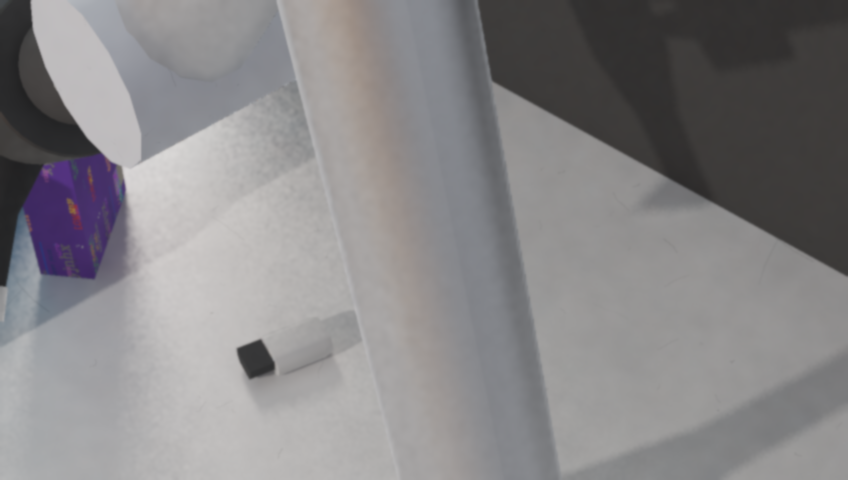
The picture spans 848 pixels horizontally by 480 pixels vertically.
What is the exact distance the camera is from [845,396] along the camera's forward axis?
3.529 feet

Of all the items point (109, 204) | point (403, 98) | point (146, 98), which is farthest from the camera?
point (109, 204)

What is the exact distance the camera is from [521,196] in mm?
1199

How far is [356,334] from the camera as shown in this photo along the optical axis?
1114mm

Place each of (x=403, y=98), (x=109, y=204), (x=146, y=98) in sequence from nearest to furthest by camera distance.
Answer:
(x=403, y=98) → (x=146, y=98) → (x=109, y=204)

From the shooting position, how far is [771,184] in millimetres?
1142

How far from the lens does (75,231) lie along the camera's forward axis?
1115mm

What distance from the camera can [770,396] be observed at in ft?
3.531

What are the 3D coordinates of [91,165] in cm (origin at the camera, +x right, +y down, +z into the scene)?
(-21.9, -4.9, 111.7)

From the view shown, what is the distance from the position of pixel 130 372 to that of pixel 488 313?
59.3cm

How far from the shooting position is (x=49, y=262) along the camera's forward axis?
114.2cm

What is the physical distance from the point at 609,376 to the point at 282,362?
20.9cm

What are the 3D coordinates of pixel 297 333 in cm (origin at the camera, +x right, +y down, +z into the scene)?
(-8.1, 6.0, 109.3)

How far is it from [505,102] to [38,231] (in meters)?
0.361

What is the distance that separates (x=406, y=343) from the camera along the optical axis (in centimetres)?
54.7

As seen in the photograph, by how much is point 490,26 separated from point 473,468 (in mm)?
711

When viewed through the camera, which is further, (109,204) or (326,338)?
(109,204)

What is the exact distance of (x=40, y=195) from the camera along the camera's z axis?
1.094m

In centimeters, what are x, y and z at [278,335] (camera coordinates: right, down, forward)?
(-9.4, 6.1, 109.2)

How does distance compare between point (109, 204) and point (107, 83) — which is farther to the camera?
point (109, 204)

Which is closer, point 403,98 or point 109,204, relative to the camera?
point 403,98

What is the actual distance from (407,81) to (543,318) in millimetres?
646

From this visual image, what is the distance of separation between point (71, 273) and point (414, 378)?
2.091 feet
